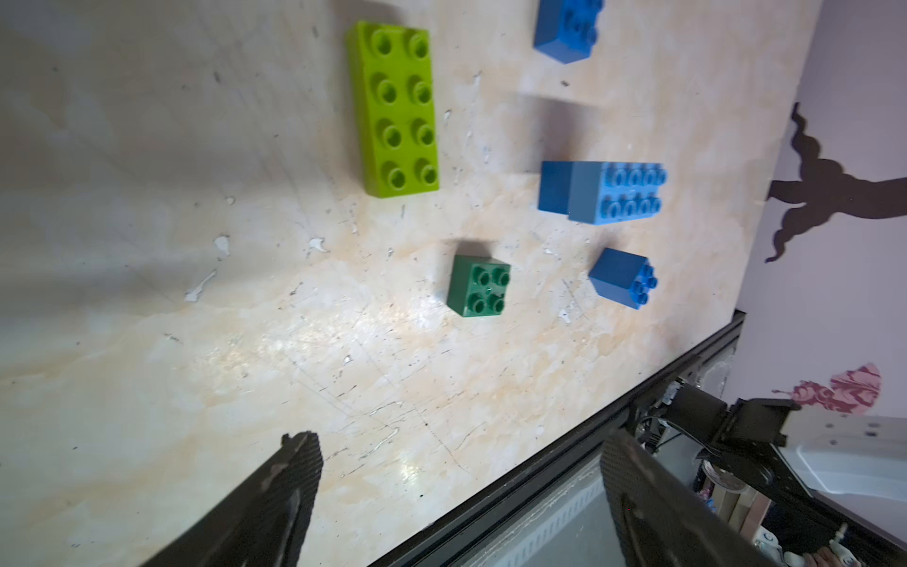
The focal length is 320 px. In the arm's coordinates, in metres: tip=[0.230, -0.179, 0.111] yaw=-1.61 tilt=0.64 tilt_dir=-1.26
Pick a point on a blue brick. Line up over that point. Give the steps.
Blue brick: pixel (621, 276)
Spot straight below the gripper: (354, 332)
Gap right in the image ≈ 0.214 m
Gap up in the image ≈ 0.001 m
Image right, in the arm's axes = (cos(yaw), sin(yaw)) = (cos(-1.61), sin(-1.61)) = (-0.039, -0.999)
Image up, in the arm's axes = (-sin(yaw), cos(yaw)) = (0.999, -0.039)
Move = gap right × image right + gap up × image up = 0.214 × (-0.039, -0.999) + 0.001 × (0.999, -0.039) = (-0.007, -0.214) m
Target = tip + move = (0.230, -0.179) + (-0.007, -0.214) = (0.223, -0.393) m
Length of the move = √((-0.007)² + (-0.214)²) = 0.214 m
Lined up to begin with (within 0.02 m)? 0.214 ≥ 0.02, so no
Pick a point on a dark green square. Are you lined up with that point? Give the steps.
Dark green square: pixel (480, 278)
Spot straight below the gripper: (354, 332)
Gap right in the image ≈ 0.070 m
Gap up in the image ≈ 0.022 m
Image right, in the arm's axes = (cos(yaw), sin(yaw)) = (cos(-1.61), sin(-1.61)) = (-0.039, -0.999)
Image up, in the arm's axes = (-sin(yaw), cos(yaw)) = (0.999, -0.039)
Move = gap right × image right + gap up × image up = 0.070 × (-0.039, -0.999) + 0.022 × (0.999, -0.039) = (0.019, -0.071) m
Target = tip + move = (0.230, -0.179) + (0.019, -0.071) = (0.249, -0.250) m
Length of the move = √(0.019² + (-0.071)²) = 0.073 m
Lined up (within 0.02 m)? 0.073 ≥ 0.02, so no
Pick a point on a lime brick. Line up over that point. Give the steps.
Lime brick: pixel (389, 50)
Spot straight below the gripper: (354, 332)
Gap right in the image ≈ 0.015 m
Gap up in the image ≈ 0.121 m
Image right, in the arm's axes = (cos(yaw), sin(yaw)) = (cos(-1.61), sin(-1.61)) = (-0.039, -0.999)
Image up, in the arm's axes = (-sin(yaw), cos(yaw)) = (0.999, -0.039)
Move = gap right × image right + gap up × image up = 0.015 × (-0.039, -0.999) + 0.121 × (0.999, -0.039) = (0.120, -0.020) m
Target = tip + move = (0.230, -0.179) + (0.120, -0.020) = (0.350, -0.199) m
Length of the move = √(0.120² + (-0.020)²) = 0.122 m
Lined up to begin with (within 0.02 m)? 0.122 ≥ 0.02, so no
